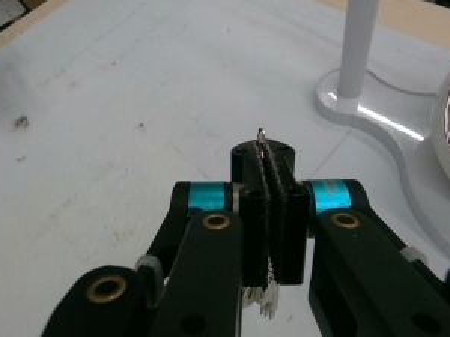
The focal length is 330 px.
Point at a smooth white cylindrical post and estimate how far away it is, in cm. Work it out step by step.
Location: (357, 29)
Edges: (345, 33), (371, 38)
Span in pixels = sqrt((371 - 345)^2 + (38 - 33)^2) = 26 px
Physical span ≈ 1.8 cm
Distance = focal length * physical span / span in pixels = 330 * 1.8 / 26 = 22.8 cm
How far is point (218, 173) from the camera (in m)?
0.287
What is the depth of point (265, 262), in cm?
8.5
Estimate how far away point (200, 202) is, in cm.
8.7
